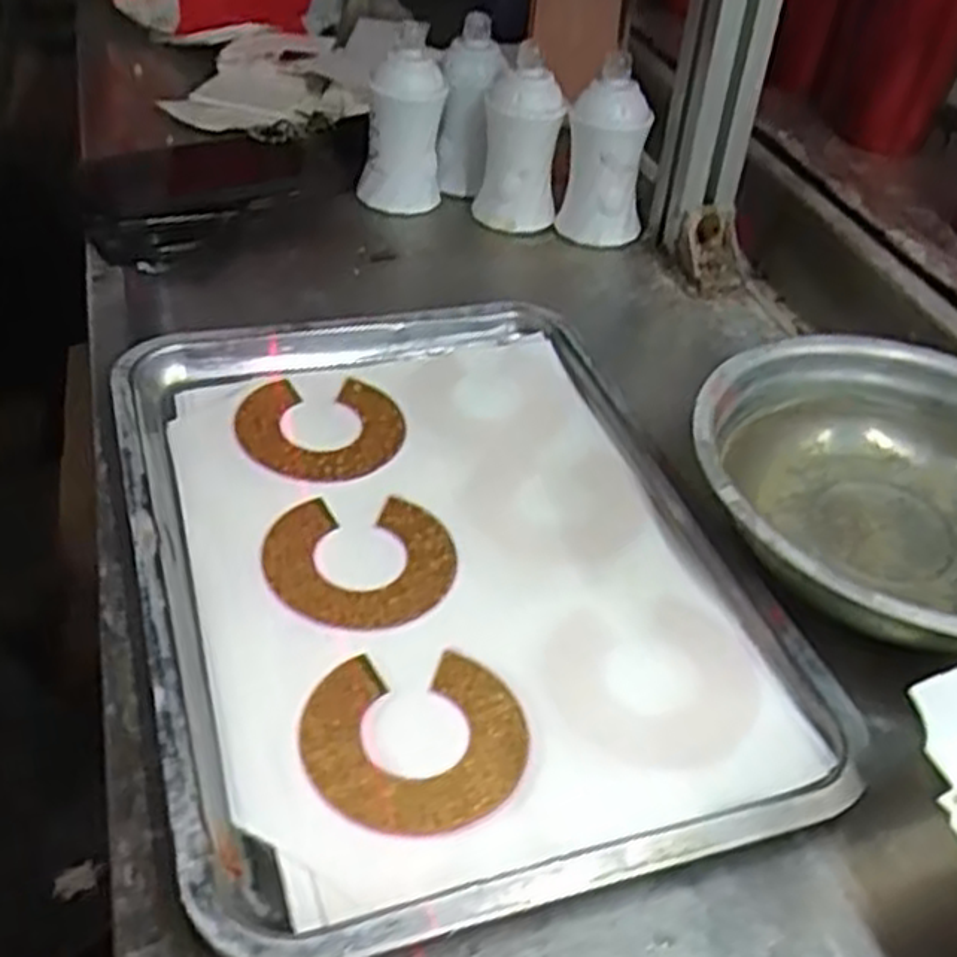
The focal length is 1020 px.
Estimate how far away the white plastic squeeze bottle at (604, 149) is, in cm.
68.4
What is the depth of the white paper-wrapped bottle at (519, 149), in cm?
69.8
